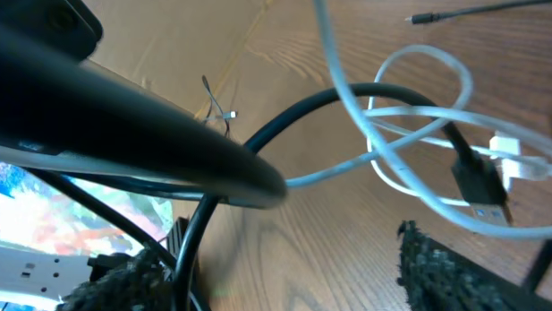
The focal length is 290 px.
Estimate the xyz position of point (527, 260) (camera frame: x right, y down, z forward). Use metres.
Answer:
(0.158, 0.066, 0.184)

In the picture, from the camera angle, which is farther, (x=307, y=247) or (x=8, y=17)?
(x=307, y=247)

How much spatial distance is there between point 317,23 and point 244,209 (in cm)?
34.7

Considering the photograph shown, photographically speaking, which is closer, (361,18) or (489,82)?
(489,82)

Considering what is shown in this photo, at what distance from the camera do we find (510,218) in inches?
7.76

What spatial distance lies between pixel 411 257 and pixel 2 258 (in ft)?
1.452

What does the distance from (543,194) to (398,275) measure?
0.176 metres

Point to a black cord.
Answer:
(326, 100)

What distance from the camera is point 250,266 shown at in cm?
39.8

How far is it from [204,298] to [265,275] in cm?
15.2

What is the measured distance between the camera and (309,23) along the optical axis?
565mm

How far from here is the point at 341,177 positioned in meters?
0.335

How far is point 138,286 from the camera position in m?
0.079

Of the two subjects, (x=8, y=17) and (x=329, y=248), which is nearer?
(x=8, y=17)

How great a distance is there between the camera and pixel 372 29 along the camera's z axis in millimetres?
403

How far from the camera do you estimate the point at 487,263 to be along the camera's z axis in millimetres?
199

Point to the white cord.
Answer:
[424,48]

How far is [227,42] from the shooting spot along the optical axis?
85.7 cm

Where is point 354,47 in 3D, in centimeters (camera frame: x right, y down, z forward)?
(11.3, -15.4, 41.8)
